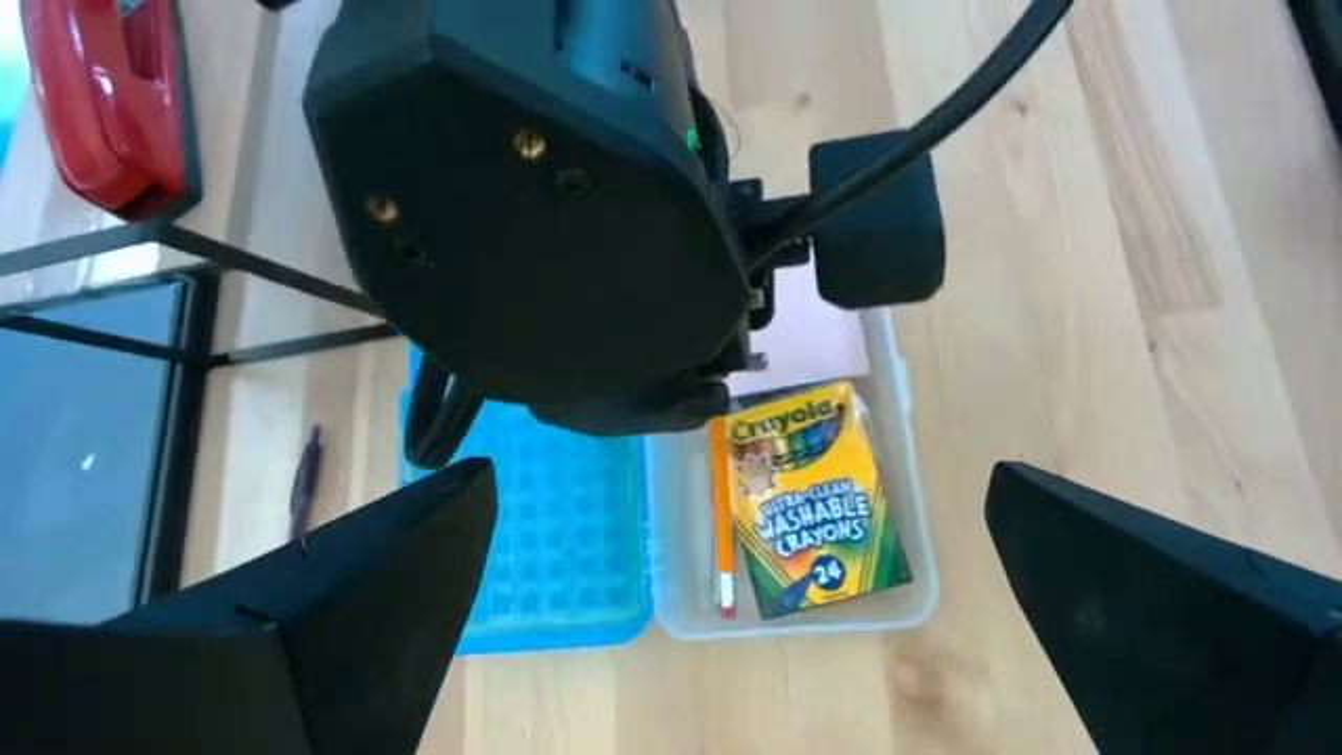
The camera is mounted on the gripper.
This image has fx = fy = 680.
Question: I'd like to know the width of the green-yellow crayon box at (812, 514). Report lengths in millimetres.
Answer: 69mm

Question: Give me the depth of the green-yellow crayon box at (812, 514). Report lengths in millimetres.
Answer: 315mm

